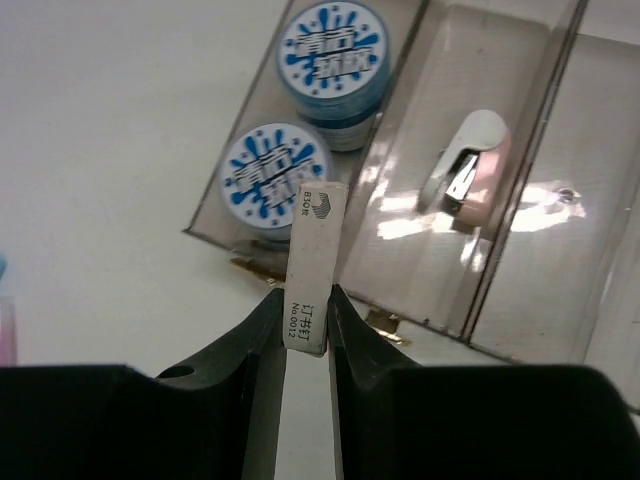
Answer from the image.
In terms of the image's left and right, which way does the round blue cleaning-gel jar near (334, 62) go to reach the small pink stapler near (474, 159)?
Answer: right
Is the small pink stapler near (474, 159) narrow enough to fit between gripper fingers opened all the way to 2cm?
Answer: no
To drag the round blue cleaning-gel jar near (334, 62) across to the small pink stapler near (474, 159), does it go up or down in the image?
Answer: down
